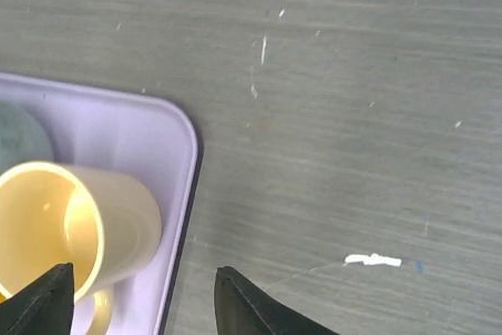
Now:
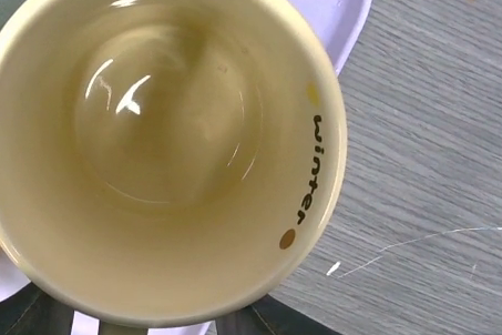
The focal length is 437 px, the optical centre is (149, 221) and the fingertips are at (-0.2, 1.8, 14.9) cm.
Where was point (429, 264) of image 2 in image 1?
[303, 296]
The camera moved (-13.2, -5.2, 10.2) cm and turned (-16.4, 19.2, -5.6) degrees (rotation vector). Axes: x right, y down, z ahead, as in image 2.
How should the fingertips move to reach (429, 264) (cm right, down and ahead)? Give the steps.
Same point in image 1: (303, 296)
Lens distortion: small
Corrected for the turn = (303, 296) rotated by (16.4, -19.2, 5.6) degrees = (148, 175)
Disparity in x = 148 - 429 = -281 px
Pixels from centre = 148 - 149 = -1 px
Depth = (focal length · move right - pixels from centre · move ahead) / disparity = (437 · (-13.2) - (-1) · 10.2) / (-281) = (-5768.4 - (-10.2)) / (-281) = -5758.2 / (-281) = 20.5 cm
Right of the camera ≈ 13.3 cm
Down from the camera ≈ 2.0 cm
Offset = (right, down, depth) - fingertips = (13.3, 2.0, 20.5) - (-0.2, 1.8, 14.9) = (13.5, 0.2, 5.6) cm
Would closing now pinch that exact spot? no
